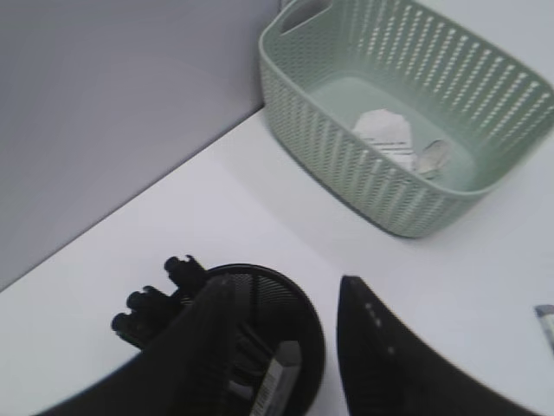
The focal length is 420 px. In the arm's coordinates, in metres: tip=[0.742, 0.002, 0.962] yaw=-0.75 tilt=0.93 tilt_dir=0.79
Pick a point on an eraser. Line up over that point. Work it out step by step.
Eraser: pixel (277, 381)
Going straight down, the gripper lands at: (275, 373)
Error right in the image: about 0.001 m
Error up in the image: about -0.004 m
Image right, in the arm's axes = (cos(yaw), sin(yaw)) = (cos(-0.75), sin(-0.75)) = (0.732, -0.682)
Image up, in the arm's axes = (-sin(yaw), cos(yaw)) = (0.682, 0.732)
Move = error right * image right + error up * image up = 0.001 * (0.732, -0.682) + (-0.004) * (0.682, 0.732) = (-0.002, -0.004) m
New position = tip + move = (0.742, 0.002) + (-0.002, -0.004) = (0.740, -0.002) m
Length of the move = sqrt((-0.002)^2 + (-0.004)^2) = 0.004 m
Lined up already (within 0.02 m)? 0.004 < 0.02, so yes
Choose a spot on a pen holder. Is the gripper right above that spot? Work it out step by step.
Pen holder: pixel (299, 303)
Going straight down, the gripper lands at: (275, 373)
Error right in the image: about 0.011 m
Error up in the image: about 0.031 m
Image right, in the arm's axes = (cos(yaw), sin(yaw)) = (cos(-0.75), sin(-0.75)) = (0.732, -0.682)
Image up, in the arm's axes = (-sin(yaw), cos(yaw)) = (0.682, 0.732)
Move = error right * image right + error up * image up = 0.011 * (0.732, -0.682) + 0.031 * (0.682, 0.732) = (0.029, 0.015) m
New position = tip + move = (0.742, 0.002) + (0.029, 0.015) = (0.771, 0.017) m
Length of the move = sqrt(0.029^2 + 0.015^2) = 0.033 m
Lined up (within 0.02 m)? 0.033 >= 0.02, so no
